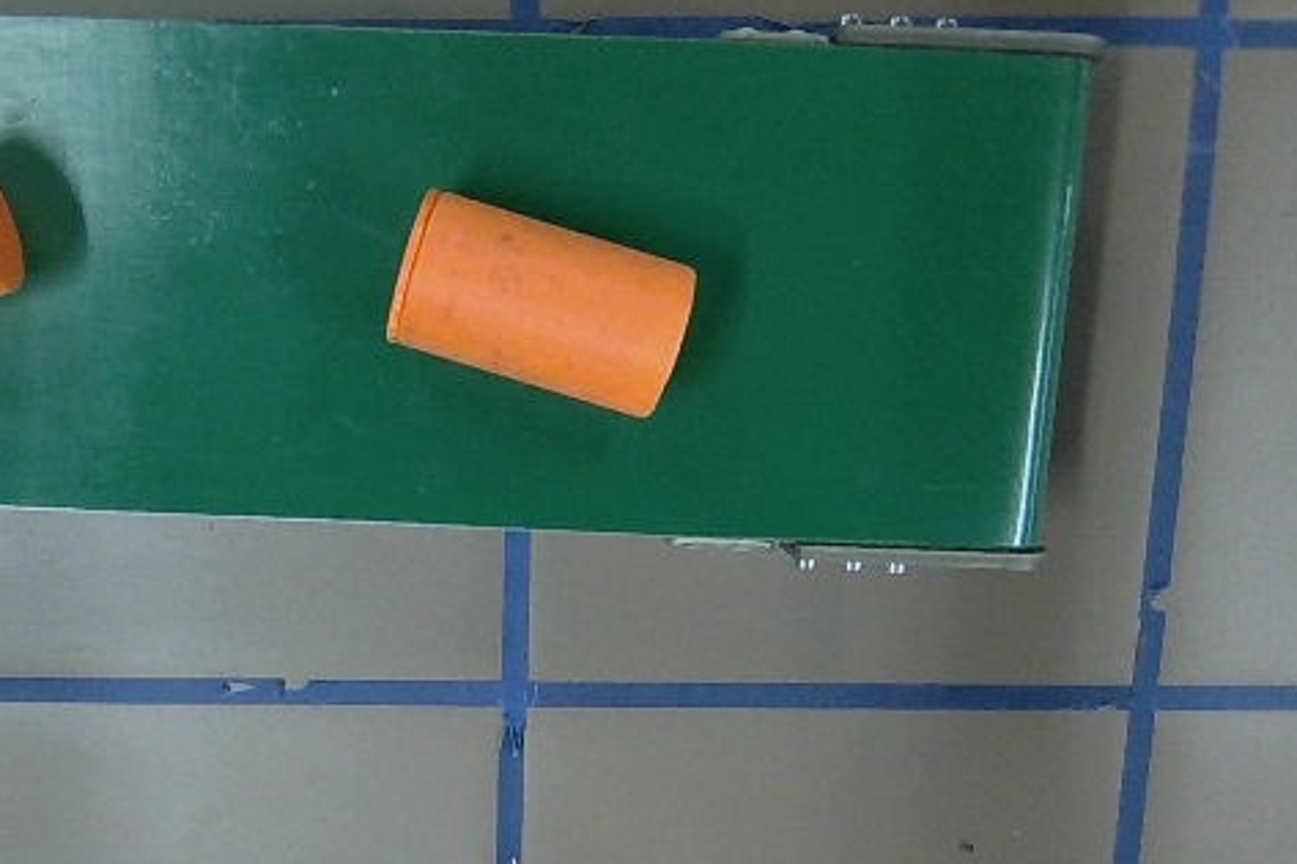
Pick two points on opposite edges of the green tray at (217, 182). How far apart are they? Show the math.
Physical size ≈ 14.8 cm
Edge pixels: (313, 517), (336, 27)
Size in pixels = √((336 - 313)² + (517 - 27)²) = 491 px
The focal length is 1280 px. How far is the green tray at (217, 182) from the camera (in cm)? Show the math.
Distance = focal length · physical size / size in pixels = 1280 · 14.8 / 491 = 38.6 cm
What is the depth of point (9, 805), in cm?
49.8
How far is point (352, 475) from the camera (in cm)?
40.0
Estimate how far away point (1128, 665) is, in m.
0.480
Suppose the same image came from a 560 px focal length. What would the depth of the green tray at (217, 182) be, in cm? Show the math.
Distance = focal length · physical size / size in pixels = 560 · 14.8 / 491 = 16.9 cm
